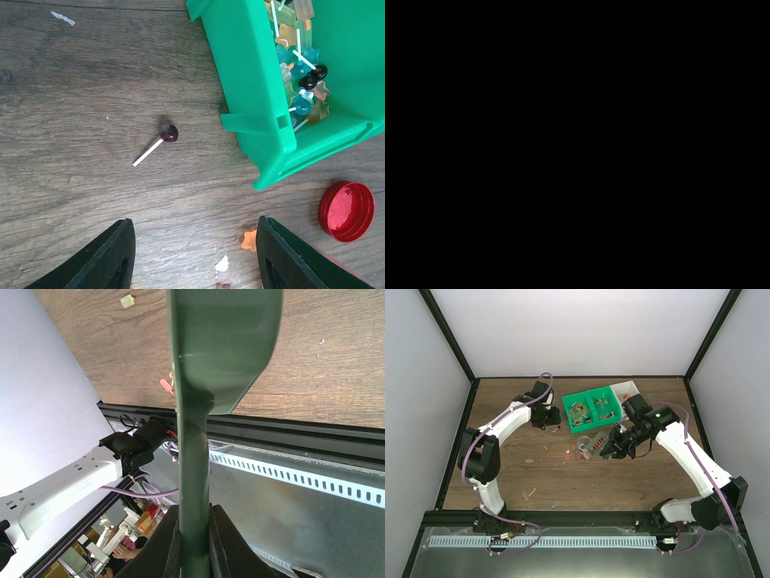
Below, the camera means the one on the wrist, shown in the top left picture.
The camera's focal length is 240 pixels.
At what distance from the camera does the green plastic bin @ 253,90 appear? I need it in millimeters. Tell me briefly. The depth of the green plastic bin @ 253,90 is 141 mm.
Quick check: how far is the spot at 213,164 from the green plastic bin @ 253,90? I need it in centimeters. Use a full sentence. The green plastic bin @ 253,90 lies at a distance from the spot at 213,164 of about 8 cm.
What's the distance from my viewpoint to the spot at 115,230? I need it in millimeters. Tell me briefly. The depth of the spot at 115,230 is 80 mm.
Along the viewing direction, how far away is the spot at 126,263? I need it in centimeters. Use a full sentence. The spot at 126,263 appears at a camera distance of 8 cm.
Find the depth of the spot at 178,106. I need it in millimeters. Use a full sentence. The z-distance from the camera to the spot at 178,106 is 190 mm.
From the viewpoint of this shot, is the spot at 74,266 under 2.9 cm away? no
